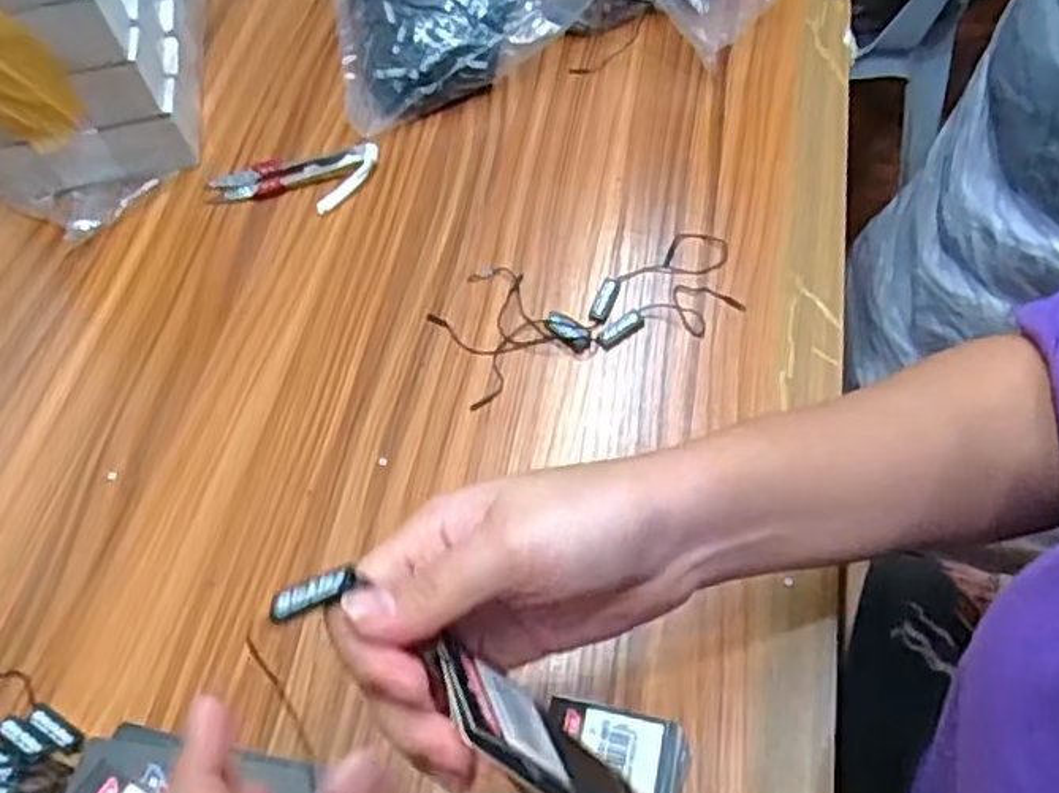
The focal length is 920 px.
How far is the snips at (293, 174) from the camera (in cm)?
56.9
